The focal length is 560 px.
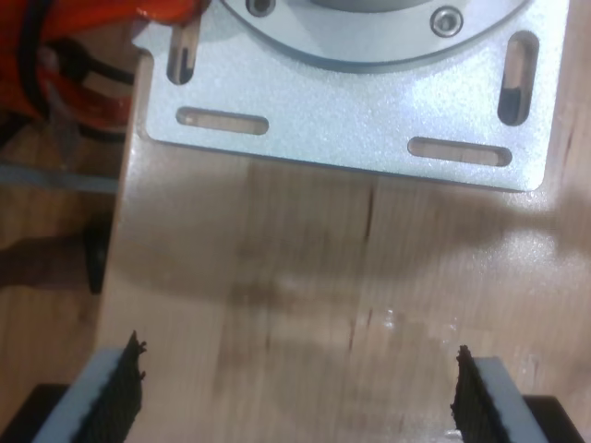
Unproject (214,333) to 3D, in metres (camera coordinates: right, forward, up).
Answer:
(-0.029, 0.188, -0.038)

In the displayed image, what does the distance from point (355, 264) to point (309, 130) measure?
4.6cm

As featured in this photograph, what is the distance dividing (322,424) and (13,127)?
83.2cm

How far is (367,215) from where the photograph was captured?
0.18 meters

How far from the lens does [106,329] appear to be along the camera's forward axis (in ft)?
0.63

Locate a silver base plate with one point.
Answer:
(350, 101)

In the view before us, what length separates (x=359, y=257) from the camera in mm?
183

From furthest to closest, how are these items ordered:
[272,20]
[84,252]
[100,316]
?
[84,252] → [100,316] → [272,20]

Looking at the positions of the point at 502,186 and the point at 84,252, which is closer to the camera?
the point at 502,186

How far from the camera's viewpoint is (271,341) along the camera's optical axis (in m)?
0.19

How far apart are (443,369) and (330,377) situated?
3.6 centimetres

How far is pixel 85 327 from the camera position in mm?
890

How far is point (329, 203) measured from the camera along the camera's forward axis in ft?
0.60

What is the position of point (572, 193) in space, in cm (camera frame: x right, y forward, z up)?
(8.4, 17.6, 0.8)

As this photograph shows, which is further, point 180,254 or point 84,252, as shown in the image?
point 84,252

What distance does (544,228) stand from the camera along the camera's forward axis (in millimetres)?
176

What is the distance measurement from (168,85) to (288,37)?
0.04 m

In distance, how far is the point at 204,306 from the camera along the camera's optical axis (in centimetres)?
18.8
